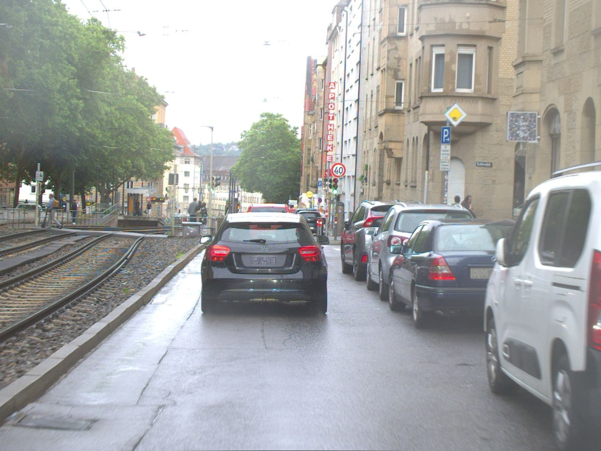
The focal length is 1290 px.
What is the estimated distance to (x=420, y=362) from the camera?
501 inches

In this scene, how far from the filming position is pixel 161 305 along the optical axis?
19.3 m

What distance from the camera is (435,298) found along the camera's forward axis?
1538 centimetres

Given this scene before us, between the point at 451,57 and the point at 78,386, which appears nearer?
the point at 78,386

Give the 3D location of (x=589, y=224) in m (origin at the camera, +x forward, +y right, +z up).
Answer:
(7.33, 1.64, 0.00)

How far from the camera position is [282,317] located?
57.3 feet

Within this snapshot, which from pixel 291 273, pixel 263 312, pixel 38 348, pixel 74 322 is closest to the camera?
pixel 38 348

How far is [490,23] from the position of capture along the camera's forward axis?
153 ft

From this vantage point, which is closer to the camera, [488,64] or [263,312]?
[263,312]

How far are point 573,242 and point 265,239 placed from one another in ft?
33.5

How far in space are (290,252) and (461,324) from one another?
298cm

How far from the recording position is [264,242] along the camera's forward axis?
56.3 feet

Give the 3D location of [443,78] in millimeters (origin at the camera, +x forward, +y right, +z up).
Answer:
(47784, 5291, 5406)

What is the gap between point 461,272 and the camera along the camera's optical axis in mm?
15329

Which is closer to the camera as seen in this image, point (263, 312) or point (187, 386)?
point (187, 386)

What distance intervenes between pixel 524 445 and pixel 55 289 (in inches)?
625

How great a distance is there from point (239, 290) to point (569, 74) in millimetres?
14123

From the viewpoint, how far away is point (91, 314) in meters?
17.3

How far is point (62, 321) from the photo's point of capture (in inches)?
622

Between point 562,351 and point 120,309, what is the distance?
10571 millimetres

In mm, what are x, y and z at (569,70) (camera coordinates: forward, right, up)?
(28830, 6017, 3429)

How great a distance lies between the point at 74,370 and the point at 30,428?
2.75m

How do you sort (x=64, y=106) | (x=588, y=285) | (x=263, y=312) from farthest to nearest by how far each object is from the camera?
(x=64, y=106)
(x=263, y=312)
(x=588, y=285)
